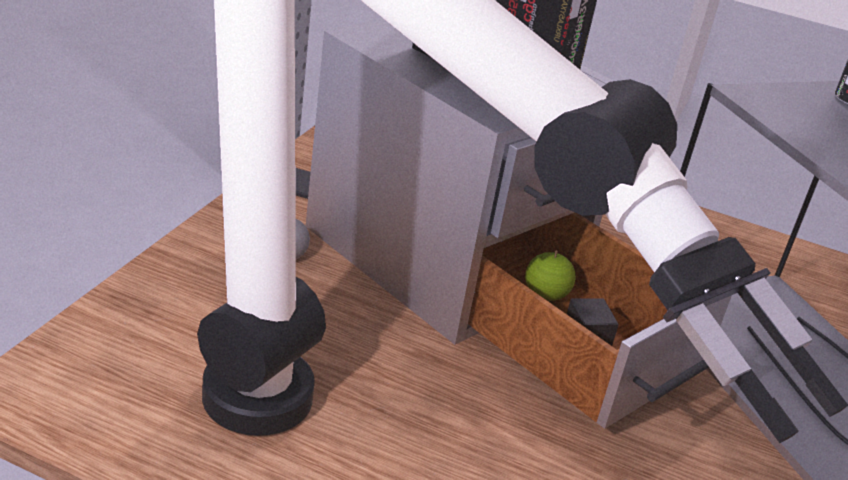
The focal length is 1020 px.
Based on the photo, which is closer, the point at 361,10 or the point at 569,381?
the point at 569,381

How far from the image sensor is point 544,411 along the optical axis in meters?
1.191

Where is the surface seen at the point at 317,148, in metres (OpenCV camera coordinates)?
(-0.144, -0.123, 1.377)

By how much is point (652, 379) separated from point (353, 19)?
3.383 meters

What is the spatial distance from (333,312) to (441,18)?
21.35 inches

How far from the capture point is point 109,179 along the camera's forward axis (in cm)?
297.3

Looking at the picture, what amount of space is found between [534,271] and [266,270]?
1.415 feet

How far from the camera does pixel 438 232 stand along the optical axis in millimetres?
1236

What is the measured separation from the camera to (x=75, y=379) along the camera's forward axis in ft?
3.686

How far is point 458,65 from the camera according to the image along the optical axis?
2.823 ft

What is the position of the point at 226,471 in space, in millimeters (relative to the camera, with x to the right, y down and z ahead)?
(-201, 236, 1042)

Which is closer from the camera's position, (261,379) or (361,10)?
(261,379)

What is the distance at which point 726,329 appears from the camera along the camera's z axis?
1.365 metres

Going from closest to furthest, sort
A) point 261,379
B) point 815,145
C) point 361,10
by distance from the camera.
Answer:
point 261,379
point 815,145
point 361,10

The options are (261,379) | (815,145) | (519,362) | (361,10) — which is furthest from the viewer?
(361,10)

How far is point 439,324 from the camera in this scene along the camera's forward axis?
1.284 m

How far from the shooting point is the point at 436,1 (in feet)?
2.754

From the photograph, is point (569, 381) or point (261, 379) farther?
point (569, 381)

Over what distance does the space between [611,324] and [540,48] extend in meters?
0.494

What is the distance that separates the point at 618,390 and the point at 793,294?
1.545ft

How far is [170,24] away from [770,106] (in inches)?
125.65

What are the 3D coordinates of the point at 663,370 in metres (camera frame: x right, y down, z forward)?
(0.278, 0.152, 1.187)

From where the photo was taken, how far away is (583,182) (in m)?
0.865
